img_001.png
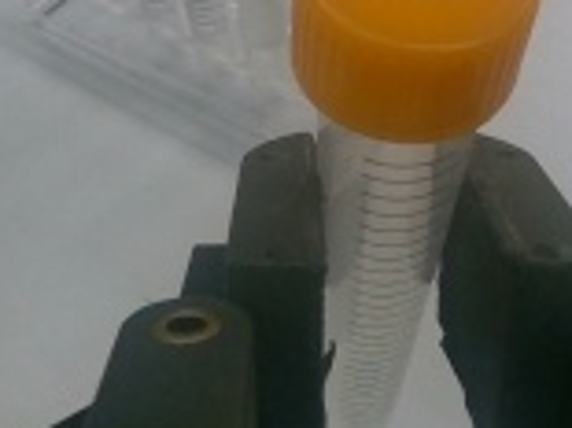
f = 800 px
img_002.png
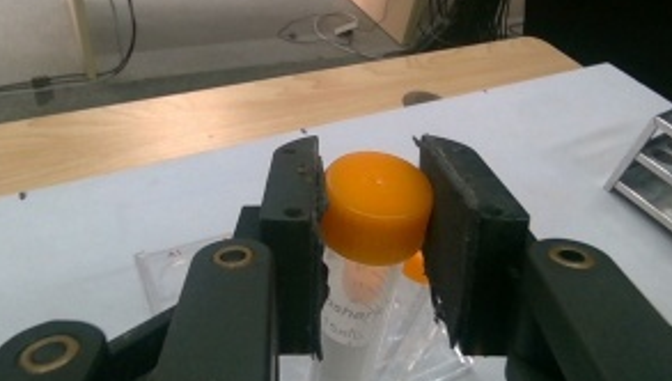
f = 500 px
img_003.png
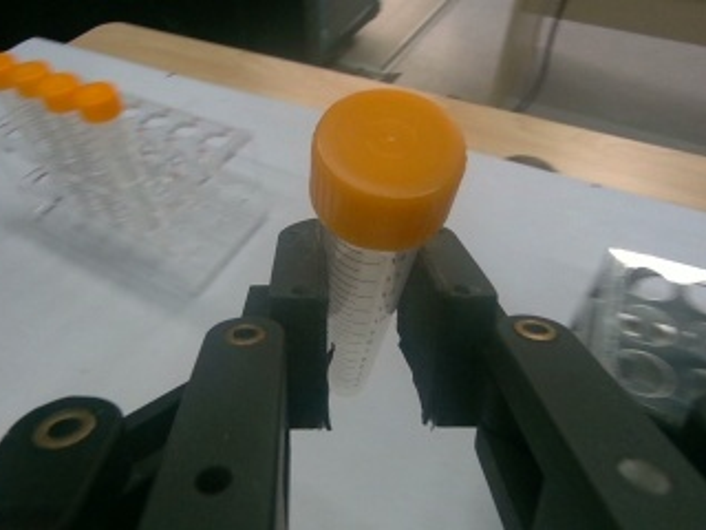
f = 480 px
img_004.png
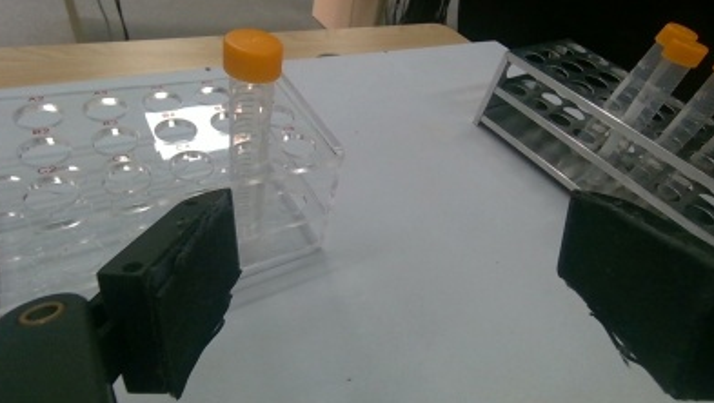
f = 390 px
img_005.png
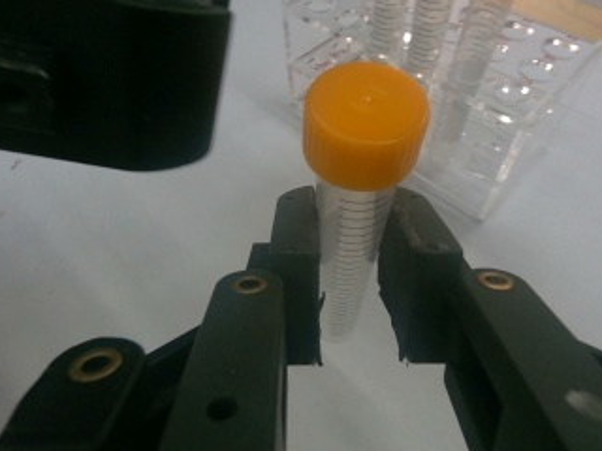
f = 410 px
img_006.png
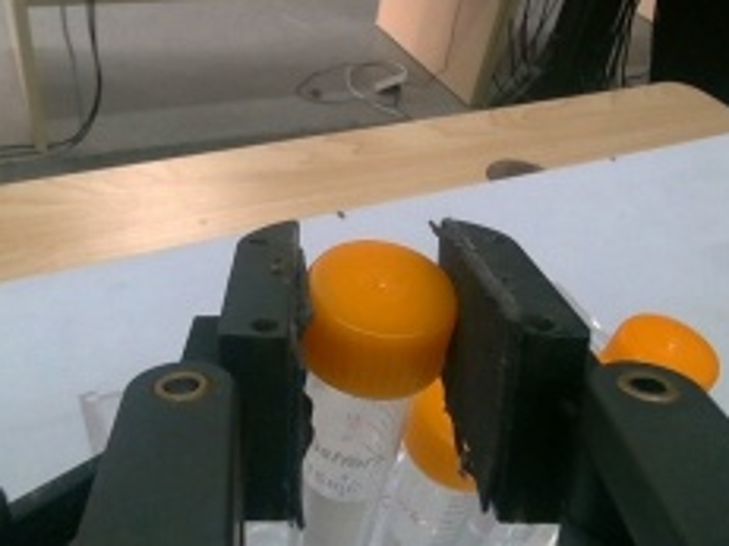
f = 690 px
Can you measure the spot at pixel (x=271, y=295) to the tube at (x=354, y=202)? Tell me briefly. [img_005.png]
Roughly 22 mm.

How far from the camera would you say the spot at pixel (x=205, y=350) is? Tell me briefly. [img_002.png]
It's 55 mm away.

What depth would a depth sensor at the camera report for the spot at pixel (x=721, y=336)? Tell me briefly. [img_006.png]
The depth is 343 mm.

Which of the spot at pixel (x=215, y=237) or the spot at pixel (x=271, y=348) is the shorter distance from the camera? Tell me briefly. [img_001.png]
The spot at pixel (x=271, y=348) sits closer.

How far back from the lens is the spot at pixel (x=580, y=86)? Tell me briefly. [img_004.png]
The depth is 307 mm.

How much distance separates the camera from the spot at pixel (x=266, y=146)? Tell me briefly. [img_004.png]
About 165 mm.

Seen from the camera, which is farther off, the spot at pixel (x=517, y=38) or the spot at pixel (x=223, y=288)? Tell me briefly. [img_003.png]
The spot at pixel (x=517, y=38) is further away.

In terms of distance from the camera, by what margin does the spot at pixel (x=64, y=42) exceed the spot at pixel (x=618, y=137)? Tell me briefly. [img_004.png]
The spot at pixel (x=64, y=42) is 1246 mm farther back.

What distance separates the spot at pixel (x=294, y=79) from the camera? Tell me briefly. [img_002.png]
480 mm.

